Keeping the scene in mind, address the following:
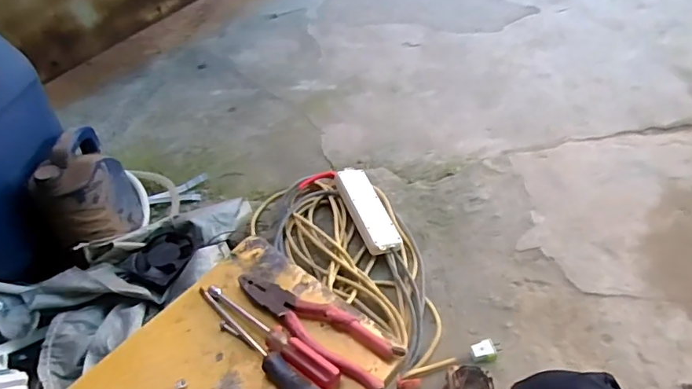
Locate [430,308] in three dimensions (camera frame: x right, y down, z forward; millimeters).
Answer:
(173, 232, 1021)

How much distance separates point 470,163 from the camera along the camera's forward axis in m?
1.263

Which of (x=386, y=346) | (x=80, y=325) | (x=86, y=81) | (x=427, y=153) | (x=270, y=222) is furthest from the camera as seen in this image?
(x=86, y=81)

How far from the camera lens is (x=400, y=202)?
1.206 m

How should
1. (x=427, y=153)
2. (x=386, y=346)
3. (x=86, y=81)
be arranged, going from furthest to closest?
(x=86, y=81) > (x=427, y=153) > (x=386, y=346)

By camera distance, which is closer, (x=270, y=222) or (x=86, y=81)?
(x=270, y=222)

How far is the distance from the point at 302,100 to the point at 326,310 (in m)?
1.112

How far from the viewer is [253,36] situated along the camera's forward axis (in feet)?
5.750

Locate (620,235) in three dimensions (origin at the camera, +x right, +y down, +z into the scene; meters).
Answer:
(0.592, 0.089, 1.076)

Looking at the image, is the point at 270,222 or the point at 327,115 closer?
the point at 270,222

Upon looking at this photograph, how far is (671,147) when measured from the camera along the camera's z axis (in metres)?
1.264

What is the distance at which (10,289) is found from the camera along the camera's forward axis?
991 millimetres

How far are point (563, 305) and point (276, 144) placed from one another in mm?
835

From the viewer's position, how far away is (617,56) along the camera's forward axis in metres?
1.520

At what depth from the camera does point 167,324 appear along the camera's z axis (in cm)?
53.2

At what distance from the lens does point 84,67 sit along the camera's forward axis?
1.466 metres

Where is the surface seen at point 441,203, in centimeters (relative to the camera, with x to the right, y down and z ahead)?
(22.5, 2.1, 119.4)

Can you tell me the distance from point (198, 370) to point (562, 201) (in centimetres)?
93.4

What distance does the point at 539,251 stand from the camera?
3.554 feet

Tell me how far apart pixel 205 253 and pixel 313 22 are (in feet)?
3.526

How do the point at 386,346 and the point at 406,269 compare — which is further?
the point at 406,269

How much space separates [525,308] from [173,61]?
1.266 m

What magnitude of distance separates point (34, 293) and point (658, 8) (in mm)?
1920
